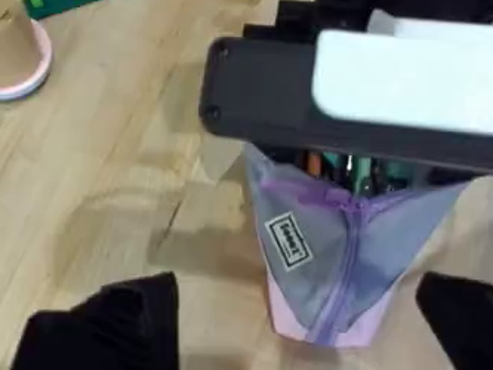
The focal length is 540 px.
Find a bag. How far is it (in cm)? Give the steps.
Pixel: (344, 239)
Endpoints: (325, 346), (351, 192)
Size in pixels = sqrt((351 - 325)**2 + (346 - 192)**2) = 156 px
Actual size ~ 10.2 cm
Distance from the camera = focal length * actual size / size in pixels = 540 * 10.2 / 156 = 35.3 cm
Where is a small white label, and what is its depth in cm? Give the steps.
Pixel: (287, 237)
Endpoints: (276, 217), (300, 264)
Size in pixels = sqrt((300 - 276)**2 + (264 - 217)**2) = 53 px
Actual size ~ 3.7 cm
Distance from the camera = focal length * actual size / size in pixels = 540 * 3.7 / 53 = 37.7 cm
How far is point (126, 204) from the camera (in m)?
0.416
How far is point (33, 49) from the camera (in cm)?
41.8
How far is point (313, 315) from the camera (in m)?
0.353
